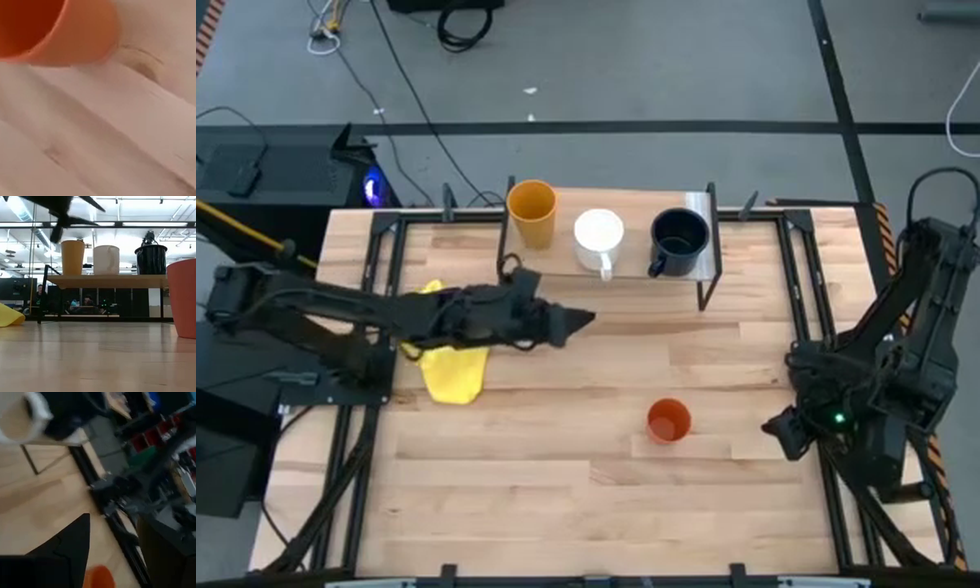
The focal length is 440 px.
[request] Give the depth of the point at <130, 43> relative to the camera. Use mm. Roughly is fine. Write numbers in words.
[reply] three hundred twenty-six millimetres
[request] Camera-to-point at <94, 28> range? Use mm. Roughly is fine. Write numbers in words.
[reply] two hundred eighty-one millimetres
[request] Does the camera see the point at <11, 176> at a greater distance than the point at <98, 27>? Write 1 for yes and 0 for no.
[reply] 1
